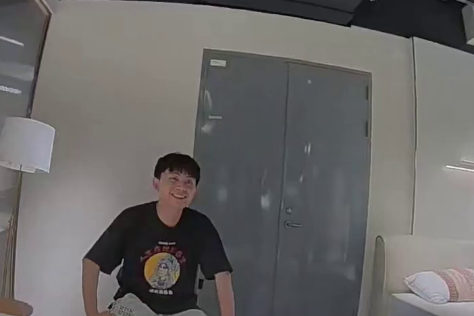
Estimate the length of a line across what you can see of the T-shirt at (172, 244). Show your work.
Physical size ≈ 50.7 cm
Edge pixels: (125, 294), (202, 213)
Size in pixels = √((202 - 125)² + (294 - 213)²) = 112 px
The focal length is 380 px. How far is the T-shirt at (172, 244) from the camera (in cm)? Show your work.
Distance from the camera = focal length × physical size / size in pixels = 380 × 50.7 / 112 = 172.0 cm
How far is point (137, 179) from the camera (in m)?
2.870
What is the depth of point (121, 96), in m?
2.896
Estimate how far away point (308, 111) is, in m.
3.009
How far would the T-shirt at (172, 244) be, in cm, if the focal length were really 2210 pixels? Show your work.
Distance from the camera = focal length × physical size / size in pixels = 2210 × 50.7 / 112 = 1000.4 cm
